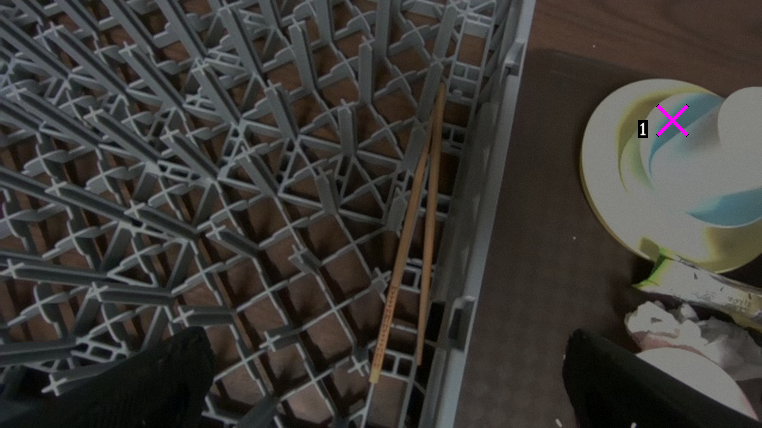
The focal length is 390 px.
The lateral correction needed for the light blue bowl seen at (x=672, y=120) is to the right.
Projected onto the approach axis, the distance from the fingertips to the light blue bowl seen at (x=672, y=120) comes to 26 cm.
